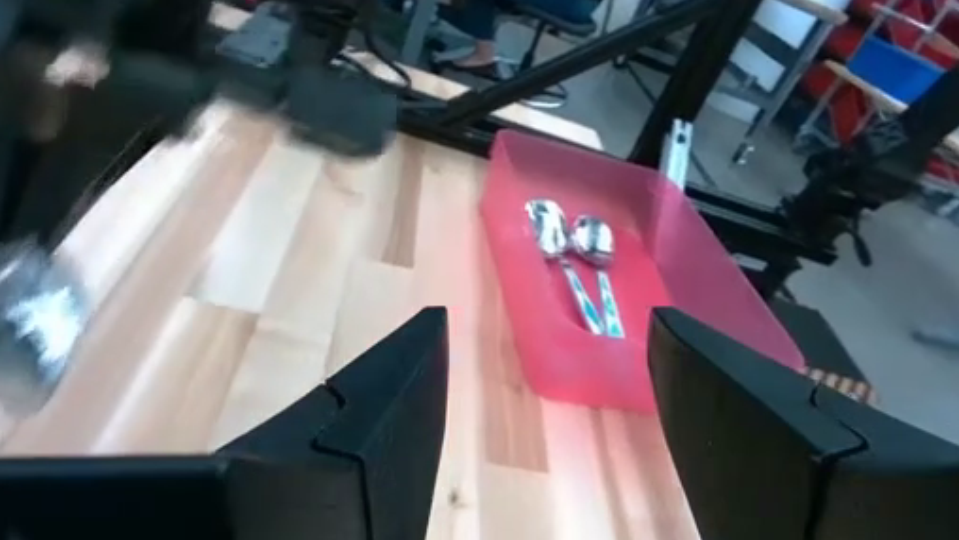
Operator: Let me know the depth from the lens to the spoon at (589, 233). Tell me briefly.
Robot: About 55.2 centimeters from the camera.
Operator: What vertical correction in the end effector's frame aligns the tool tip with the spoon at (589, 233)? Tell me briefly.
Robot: Go 13.6 centimeters down.
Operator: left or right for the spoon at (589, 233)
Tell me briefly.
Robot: Right, no doubt.
